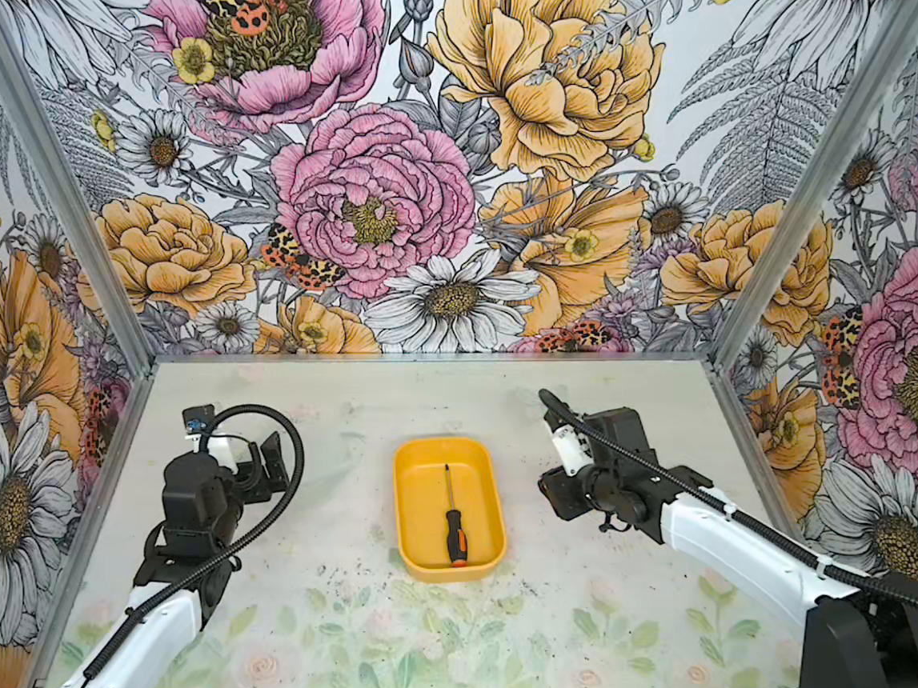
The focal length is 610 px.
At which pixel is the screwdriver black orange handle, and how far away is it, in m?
(457, 550), 0.936 m
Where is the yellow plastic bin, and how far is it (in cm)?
(424, 494), 104.4 cm
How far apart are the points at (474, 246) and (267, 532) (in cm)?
67.0
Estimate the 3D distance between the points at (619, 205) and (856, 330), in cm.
40.5
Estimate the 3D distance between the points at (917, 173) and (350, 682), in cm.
102.5
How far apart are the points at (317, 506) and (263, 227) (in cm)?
48.9
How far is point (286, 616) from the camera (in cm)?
90.1
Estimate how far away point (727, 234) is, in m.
1.066
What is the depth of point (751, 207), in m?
1.031
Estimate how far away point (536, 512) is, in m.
1.017
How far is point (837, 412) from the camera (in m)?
0.955
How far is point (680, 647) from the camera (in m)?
0.870
